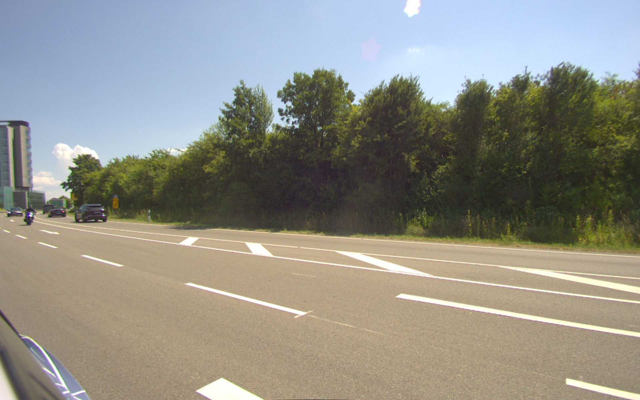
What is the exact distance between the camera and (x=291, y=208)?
75.5ft

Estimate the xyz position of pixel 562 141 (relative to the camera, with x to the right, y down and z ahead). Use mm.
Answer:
(10599, -2406, 14224)

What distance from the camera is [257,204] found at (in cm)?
2447

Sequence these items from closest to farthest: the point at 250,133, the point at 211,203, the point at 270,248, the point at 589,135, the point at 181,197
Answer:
the point at 270,248
the point at 589,135
the point at 250,133
the point at 211,203
the point at 181,197

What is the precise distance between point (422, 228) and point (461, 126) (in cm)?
520

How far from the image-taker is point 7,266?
28.3ft

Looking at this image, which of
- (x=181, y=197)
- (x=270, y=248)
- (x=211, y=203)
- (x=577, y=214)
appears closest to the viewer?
(x=270, y=248)

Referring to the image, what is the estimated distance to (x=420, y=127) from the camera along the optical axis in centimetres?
1692

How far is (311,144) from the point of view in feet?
71.0

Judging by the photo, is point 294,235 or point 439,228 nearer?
point 439,228

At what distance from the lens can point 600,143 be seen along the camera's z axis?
612 inches

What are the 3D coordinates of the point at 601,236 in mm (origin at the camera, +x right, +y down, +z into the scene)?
(10155, 1301, 11802)

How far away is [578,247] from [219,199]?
23.8 metres

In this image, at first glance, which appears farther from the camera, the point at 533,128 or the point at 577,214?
the point at 533,128

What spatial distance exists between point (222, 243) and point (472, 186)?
1166 centimetres

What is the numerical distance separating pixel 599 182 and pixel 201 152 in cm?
2753

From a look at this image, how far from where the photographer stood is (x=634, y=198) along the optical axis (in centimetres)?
1260

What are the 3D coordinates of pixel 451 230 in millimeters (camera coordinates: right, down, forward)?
(6066, 1357, 14781)

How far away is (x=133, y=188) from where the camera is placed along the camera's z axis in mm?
41154

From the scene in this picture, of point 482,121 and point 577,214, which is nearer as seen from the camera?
point 577,214

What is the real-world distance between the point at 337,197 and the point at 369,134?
14.4 feet

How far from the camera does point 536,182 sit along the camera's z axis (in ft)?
45.9

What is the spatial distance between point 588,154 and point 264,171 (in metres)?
17.5
